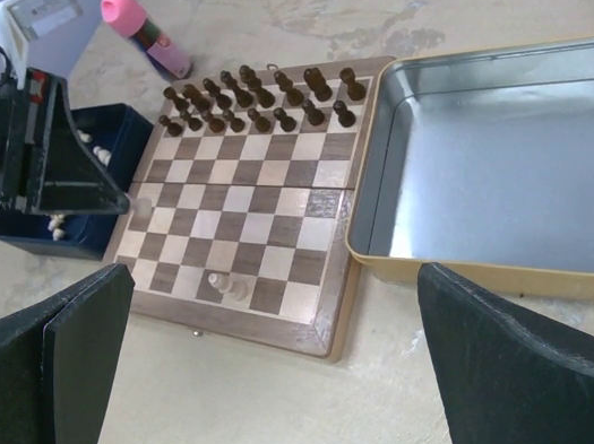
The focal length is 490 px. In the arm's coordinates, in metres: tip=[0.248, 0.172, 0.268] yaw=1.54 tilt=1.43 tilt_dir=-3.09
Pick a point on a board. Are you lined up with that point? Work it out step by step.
Board: pixel (247, 191)
Spot straight below the gripper: (451, 399)
Error right in the image ≈ -0.153 m
Error up in the image ≈ 0.201 m
Image right, in the arm's axes = (cos(yaw), sin(yaw)) = (cos(1.54), sin(1.54)) = (0.031, 1.000)
Image up, in the arm's axes = (-sin(yaw), cos(yaw)) = (-1.000, 0.031)
Move = error right × image right + error up × image up = -0.153 × (0.031, 1.000) + 0.201 × (-1.000, 0.031) = (-0.206, -0.147) m
Target = tip + move = (0.248, 0.172) + (-0.206, -0.147) = (0.042, 0.025) m
Length of the move = √((-0.206)² + (-0.147)²) = 0.253 m
Lined up (within 0.02 m)? 0.253 ≥ 0.02, so no
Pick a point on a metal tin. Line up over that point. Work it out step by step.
Metal tin: pixel (493, 186)
Spot straight below the gripper: (451, 399)
Error right in the image ≈ 0.061 m
Error up in the image ≈ 0.156 m
Image right, in the arm's axes = (cos(yaw), sin(yaw)) = (cos(1.54), sin(1.54)) = (0.031, 1.000)
Image up, in the arm's axes = (-sin(yaw), cos(yaw)) = (-1.000, 0.031)
Move = error right × image right + error up × image up = 0.061 × (0.031, 1.000) + 0.156 × (-1.000, 0.031) = (-0.154, 0.066) m
Target = tip + move = (0.248, 0.172) + (-0.154, 0.066) = (0.094, 0.238) m
Length of the move = √((-0.154)² + 0.066²) = 0.168 m
Lined up before moving (within 0.02 m)? 0.168 ≥ 0.02, so no
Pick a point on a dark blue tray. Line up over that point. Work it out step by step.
Dark blue tray: pixel (91, 232)
Spot straight below the gripper: (451, 399)
Error right in the image ≈ -0.338 m
Error up in the image ≈ 0.193 m
Image right, in the arm's axes = (cos(yaw), sin(yaw)) = (cos(1.54), sin(1.54)) = (0.031, 1.000)
Image up, in the arm's axes = (-sin(yaw), cos(yaw)) = (-1.000, 0.031)
Move = error right × image right + error up × image up = -0.338 × (0.031, 1.000) + 0.193 × (-1.000, 0.031) = (-0.203, -0.332) m
Target = tip + move = (0.248, 0.172) + (-0.203, -0.332) = (0.045, -0.160) m
Length of the move = √((-0.203)² + (-0.332)²) = 0.389 m
Lined up before moving (within 0.02 m)? 0.389 ≥ 0.02, so no
